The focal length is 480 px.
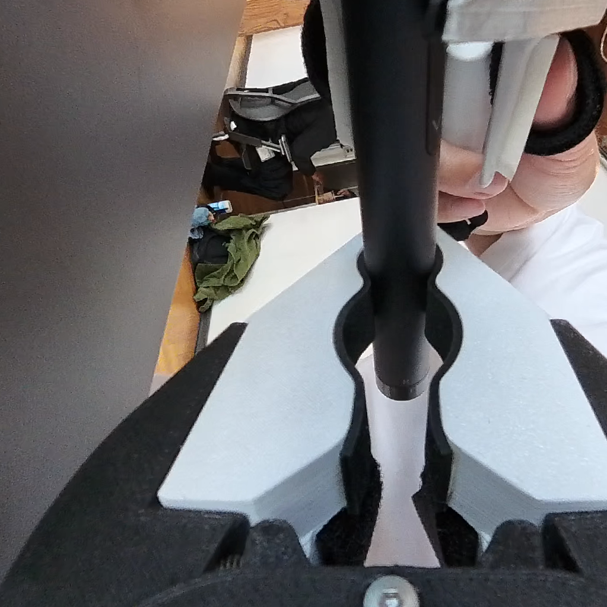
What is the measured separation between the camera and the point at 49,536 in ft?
0.23

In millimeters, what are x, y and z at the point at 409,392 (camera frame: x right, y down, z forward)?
(31, 24, 132)

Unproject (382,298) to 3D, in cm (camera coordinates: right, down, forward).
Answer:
(2.0, -0.2, 11.1)

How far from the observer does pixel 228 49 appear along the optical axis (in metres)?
0.33

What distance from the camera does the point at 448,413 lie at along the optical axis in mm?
74

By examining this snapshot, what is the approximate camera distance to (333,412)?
0.08m

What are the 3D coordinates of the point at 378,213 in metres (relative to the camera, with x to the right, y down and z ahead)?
(0.016, -0.019, 0.095)

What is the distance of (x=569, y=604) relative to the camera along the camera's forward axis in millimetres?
47

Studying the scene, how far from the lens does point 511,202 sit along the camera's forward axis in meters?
0.19

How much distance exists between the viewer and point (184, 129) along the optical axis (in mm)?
224

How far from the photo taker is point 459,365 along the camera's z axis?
0.268 ft

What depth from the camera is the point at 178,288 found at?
9.720 feet

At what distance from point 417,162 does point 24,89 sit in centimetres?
9.9

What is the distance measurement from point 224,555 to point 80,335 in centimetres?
8.3
